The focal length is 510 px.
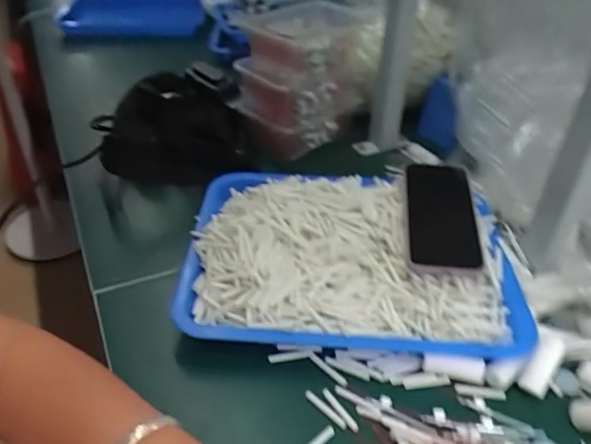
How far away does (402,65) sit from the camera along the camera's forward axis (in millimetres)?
711

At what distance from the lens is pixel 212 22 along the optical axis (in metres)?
0.97

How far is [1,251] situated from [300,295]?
1.46 metres

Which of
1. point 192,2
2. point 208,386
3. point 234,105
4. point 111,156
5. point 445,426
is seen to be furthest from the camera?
point 192,2

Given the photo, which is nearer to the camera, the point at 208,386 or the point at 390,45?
the point at 208,386

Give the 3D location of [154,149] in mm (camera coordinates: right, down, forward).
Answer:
(-182, -93, 652)

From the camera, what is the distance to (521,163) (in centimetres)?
59.8

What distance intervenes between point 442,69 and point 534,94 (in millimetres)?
156

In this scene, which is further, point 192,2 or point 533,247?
point 192,2

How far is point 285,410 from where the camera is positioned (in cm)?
44.8

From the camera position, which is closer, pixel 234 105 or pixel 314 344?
pixel 314 344

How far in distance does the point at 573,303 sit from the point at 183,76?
0.60 metres

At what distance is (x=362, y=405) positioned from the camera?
1.372ft

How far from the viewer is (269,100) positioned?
2.281 ft

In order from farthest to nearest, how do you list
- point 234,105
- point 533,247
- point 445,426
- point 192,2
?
point 192,2 → point 234,105 → point 533,247 → point 445,426

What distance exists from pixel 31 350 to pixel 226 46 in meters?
0.69

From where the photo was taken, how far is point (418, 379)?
17.44 inches

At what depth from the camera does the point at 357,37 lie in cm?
68.1

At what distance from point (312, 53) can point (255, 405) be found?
1.347ft

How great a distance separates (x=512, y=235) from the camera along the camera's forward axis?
56.6 cm

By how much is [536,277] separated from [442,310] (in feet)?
0.40

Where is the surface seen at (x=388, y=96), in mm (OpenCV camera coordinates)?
(141, -190, 764)

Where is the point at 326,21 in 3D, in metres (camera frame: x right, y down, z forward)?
(0.040, -0.259, 0.653)
